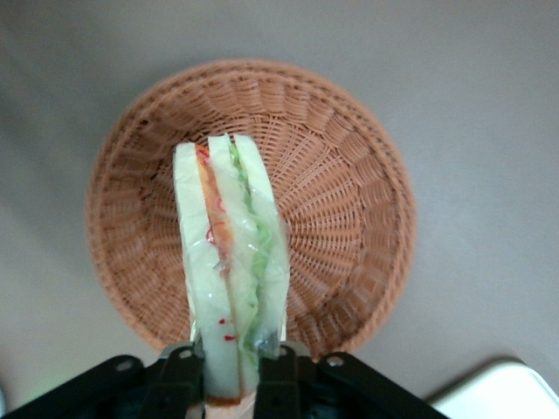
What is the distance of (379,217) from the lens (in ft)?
1.020

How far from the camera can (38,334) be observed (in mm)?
406

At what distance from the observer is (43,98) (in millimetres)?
341

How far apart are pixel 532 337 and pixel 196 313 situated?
39.2cm

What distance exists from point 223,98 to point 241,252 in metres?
0.206

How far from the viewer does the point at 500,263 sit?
0.343 metres

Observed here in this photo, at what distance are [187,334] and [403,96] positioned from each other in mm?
314

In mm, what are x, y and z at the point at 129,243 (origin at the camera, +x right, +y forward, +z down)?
(-150, 334, 30)

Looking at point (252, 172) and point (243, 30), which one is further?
point (243, 30)

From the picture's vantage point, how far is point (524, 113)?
1.016ft

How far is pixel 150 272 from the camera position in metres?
0.350

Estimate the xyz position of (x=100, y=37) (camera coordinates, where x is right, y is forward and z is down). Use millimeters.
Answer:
(-174, 323, -170)

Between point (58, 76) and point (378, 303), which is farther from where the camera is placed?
point (58, 76)

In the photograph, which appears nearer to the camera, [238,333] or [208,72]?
[238,333]

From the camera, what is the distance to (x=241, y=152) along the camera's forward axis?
15.1cm

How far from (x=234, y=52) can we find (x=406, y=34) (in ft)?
0.517

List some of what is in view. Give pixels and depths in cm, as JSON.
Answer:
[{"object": "sandwich", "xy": [230, 262], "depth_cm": 12.4}, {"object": "tray", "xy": [501, 393], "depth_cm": 37.0}, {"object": "round reddish-brown basket", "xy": [341, 201], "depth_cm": 32.8}]

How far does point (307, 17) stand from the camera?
1.002 ft
